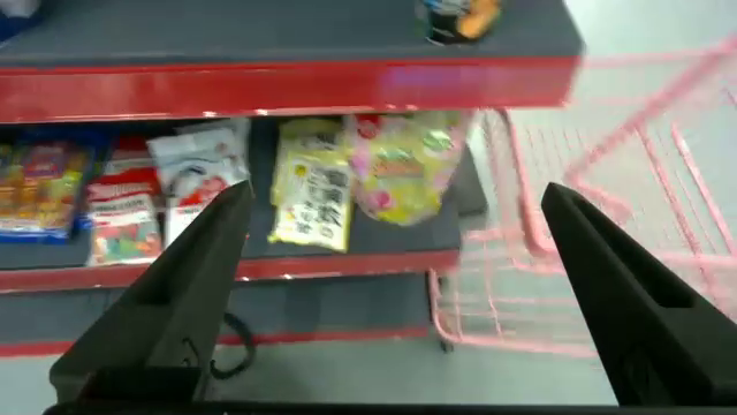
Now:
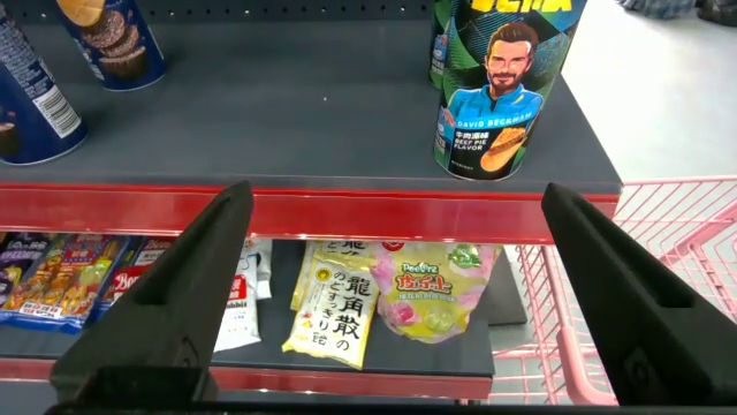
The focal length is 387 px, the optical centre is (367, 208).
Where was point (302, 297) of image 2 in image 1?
[282, 193]
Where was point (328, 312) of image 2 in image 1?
[309, 205]
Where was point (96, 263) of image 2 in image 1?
[63, 176]
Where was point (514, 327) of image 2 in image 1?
[477, 215]
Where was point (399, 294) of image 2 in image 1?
[376, 181]
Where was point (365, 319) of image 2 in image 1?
[345, 208]
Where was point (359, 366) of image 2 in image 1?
[343, 249]
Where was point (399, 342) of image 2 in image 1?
[377, 226]
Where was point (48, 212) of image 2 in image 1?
[27, 101]
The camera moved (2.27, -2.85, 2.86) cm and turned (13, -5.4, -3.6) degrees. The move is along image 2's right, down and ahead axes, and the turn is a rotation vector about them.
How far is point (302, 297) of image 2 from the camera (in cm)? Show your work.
Same point in image 1: (282, 193)
Lens distortion: small
With the camera's turn undone = (282, 193) rotated by (-13, 5.4, 3.6) degrees = (317, 277)
Shift in y = 277 − 297 = -20 px
Pixels from centre = 277 − 208 = 69 px
Depth = (focal length × move down − pixels from centre × move ahead) / shift = (387 × (-2.85) − 69 × 2.86) / (-20) = (-1102.95 − 197.34) / (-20) = -1300.29 / (-20) = 65.0 cm
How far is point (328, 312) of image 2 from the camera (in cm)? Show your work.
Same point in image 1: (309, 205)
Lens distortion: small
With the camera's turn undone = (309, 205) rotated by (-13, 5.4, 3.6) degrees = (343, 291)
Shift in y = 291 − 312 = -21 px
Pixels from centre = 291 − 208 = 83 px
Depth = (focal length × move down − pixels from centre × move ahead) / shift = (387 × (-2.85) − 83 × 2.86) / (-21) = (-1102.95 − 237.38) / (-21) = -1340.33 / (-21) = 63.8 cm
